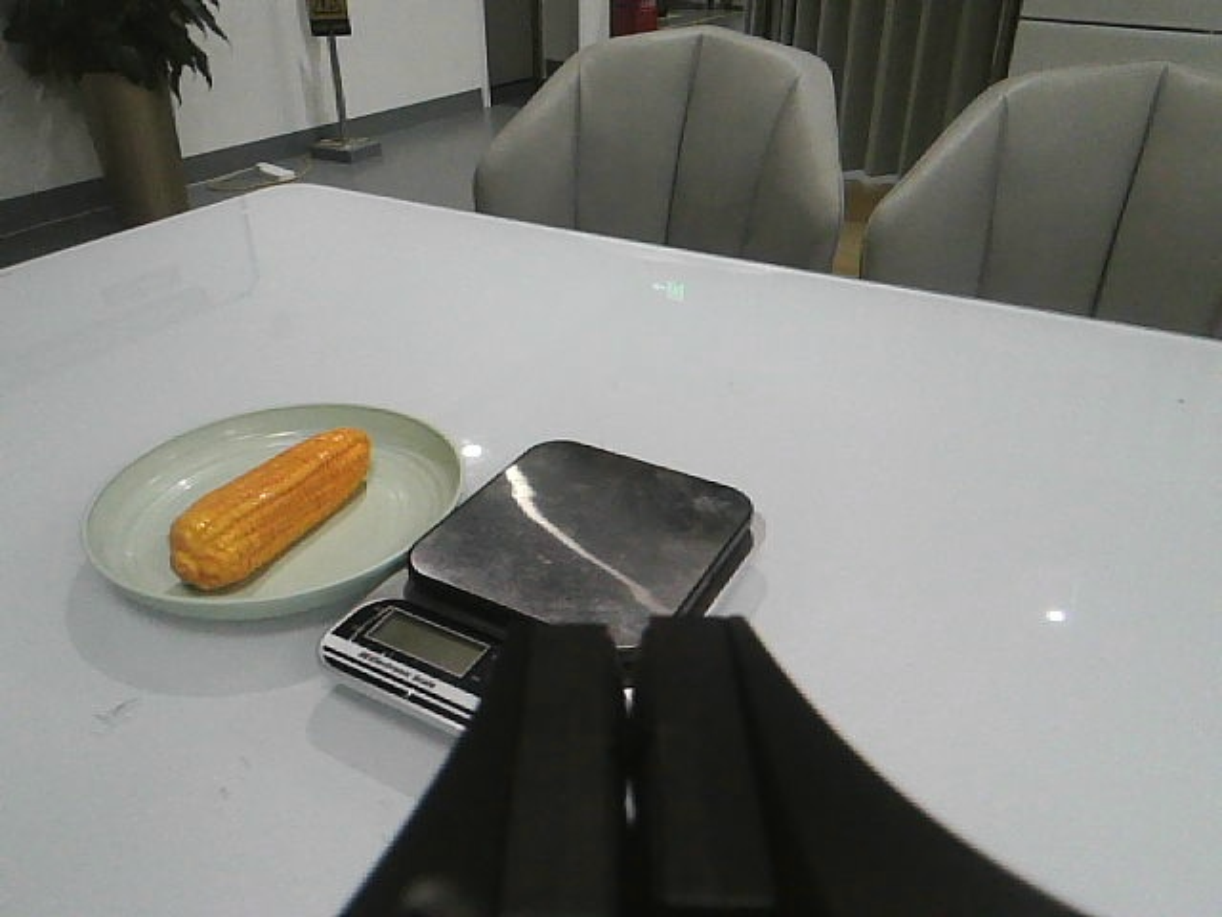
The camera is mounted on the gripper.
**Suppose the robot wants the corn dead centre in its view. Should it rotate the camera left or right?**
Left

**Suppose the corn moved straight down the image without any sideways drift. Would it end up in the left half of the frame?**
Yes

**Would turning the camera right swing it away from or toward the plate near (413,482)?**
Away from

